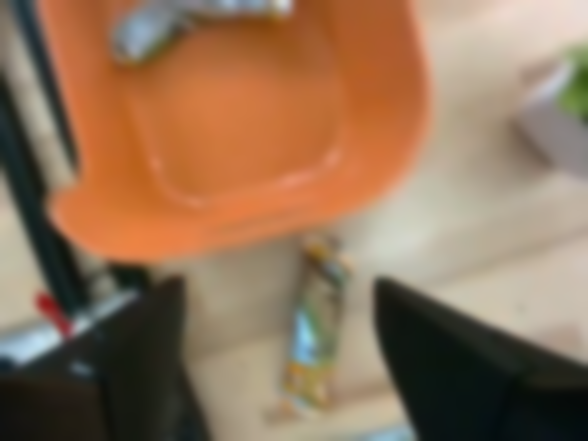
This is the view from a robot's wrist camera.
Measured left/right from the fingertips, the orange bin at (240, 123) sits 1.3 centimeters to the left.
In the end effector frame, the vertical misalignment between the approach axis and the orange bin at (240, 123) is 2.6 centimeters up.
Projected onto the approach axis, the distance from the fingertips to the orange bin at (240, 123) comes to 20.3 centimeters.
